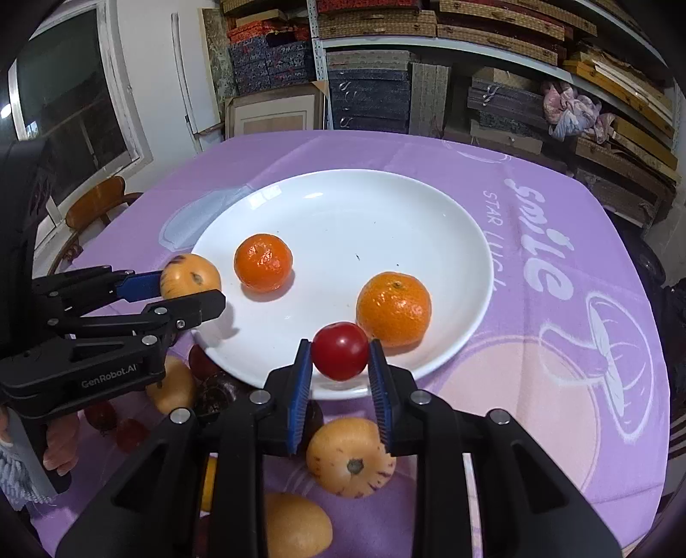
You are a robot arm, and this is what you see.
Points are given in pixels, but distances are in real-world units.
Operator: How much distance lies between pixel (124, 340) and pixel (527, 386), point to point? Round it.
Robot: ~24 cm
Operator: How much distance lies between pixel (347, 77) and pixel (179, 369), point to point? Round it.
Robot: ~136 cm
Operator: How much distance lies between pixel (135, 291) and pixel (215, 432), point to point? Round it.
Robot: ~14 cm
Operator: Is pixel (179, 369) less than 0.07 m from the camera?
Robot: no
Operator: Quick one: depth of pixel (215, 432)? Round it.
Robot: 6 cm, roughly.
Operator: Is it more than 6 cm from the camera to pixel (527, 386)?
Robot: yes
